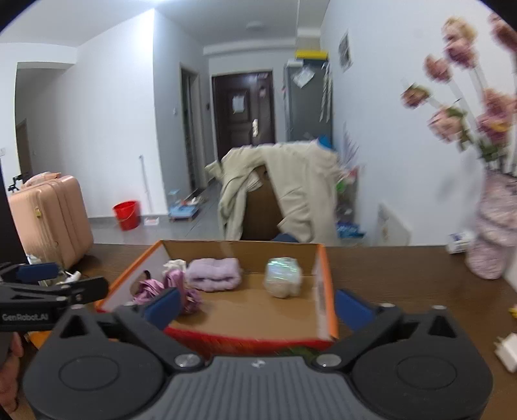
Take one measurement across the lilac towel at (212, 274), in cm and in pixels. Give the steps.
Physical size ≈ 6.0 cm
Endpoints: (212, 258), (213, 291)
Size in the image = √((213 − 212)² + (291 − 258)²) = 33 px
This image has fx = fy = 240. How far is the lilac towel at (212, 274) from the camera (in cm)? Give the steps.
Distance = focal length × physical size ÷ size in the image = 240 × 6.0 ÷ 33 = 43.6 cm
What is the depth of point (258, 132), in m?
4.21
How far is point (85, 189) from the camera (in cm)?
265.0
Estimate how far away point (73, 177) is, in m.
0.47
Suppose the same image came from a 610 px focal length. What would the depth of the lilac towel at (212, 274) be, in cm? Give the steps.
Distance = focal length × physical size ÷ size in the image = 610 × 6.0 ÷ 33 = 110.9 cm
